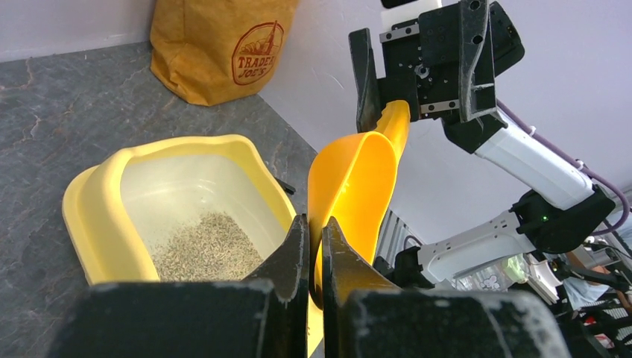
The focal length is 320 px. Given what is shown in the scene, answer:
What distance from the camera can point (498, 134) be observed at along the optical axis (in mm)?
411

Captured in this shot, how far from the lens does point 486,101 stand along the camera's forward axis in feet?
0.958

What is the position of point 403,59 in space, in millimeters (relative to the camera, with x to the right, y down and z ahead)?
(85, -125, 332)

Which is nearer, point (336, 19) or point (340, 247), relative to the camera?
point (340, 247)

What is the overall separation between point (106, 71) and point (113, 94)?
2.28 inches

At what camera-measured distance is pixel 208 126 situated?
0.692 m

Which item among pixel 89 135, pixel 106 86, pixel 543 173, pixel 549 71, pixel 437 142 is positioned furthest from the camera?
pixel 437 142

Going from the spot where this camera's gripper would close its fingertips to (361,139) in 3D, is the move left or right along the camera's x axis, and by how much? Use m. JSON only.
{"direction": "right", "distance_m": 0.024}

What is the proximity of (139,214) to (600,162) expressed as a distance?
932 mm

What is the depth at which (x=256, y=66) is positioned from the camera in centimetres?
72.6

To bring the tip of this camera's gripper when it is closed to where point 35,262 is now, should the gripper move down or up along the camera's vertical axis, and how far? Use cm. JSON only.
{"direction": "down", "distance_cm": 8.0}

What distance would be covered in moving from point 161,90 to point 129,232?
42.9cm

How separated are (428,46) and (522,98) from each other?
52.5 cm

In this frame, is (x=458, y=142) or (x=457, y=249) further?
(x=457, y=249)

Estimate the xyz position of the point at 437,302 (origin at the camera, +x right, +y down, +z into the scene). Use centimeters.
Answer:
(1.2, 1.2, 3.2)

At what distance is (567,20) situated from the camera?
0.617 m

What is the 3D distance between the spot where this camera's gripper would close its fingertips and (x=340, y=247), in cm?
4.9

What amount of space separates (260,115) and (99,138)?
0.387 m

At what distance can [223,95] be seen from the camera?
722 mm

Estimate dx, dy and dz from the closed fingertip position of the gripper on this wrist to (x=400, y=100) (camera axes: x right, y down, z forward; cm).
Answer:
(8.2, -9.9, 17.7)

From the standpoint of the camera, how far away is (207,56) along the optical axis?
660 mm

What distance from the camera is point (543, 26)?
2.080 feet

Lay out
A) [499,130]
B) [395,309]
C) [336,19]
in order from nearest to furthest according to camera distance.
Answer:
[395,309] < [499,130] < [336,19]

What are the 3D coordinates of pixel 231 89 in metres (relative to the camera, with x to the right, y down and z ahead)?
(-0.203, -0.204, 0.728)

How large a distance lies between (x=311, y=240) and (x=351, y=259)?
0.021 meters

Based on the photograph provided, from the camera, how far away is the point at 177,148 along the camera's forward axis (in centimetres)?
44.4

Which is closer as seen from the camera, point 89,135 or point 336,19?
point 89,135
